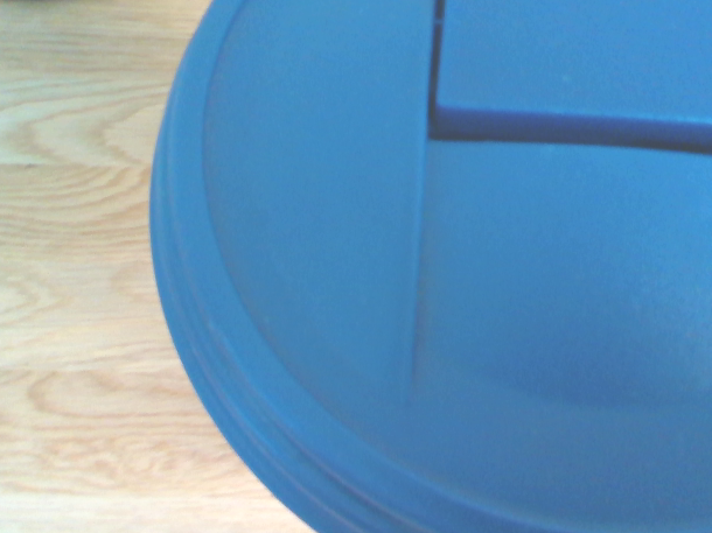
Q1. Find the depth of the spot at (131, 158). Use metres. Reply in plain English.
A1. Along the camera's viewing axis, the spot at (131, 158) is 0.342 metres out.

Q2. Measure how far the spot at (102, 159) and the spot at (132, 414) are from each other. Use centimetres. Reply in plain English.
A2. The direct distance between the spot at (102, 159) and the spot at (132, 414) works out to 12.5 centimetres.

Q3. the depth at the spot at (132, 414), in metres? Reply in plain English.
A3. The spot at (132, 414) lies at roughly 0.298 metres from the camera.

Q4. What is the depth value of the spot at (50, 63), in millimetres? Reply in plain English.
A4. The spot at (50, 63) has a depth from the camera of 361 millimetres.

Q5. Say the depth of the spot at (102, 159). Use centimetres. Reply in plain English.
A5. Seen from the camera, the spot at (102, 159) lies at a depth of 34.1 centimetres.

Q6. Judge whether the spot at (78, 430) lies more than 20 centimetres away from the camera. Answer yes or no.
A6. yes

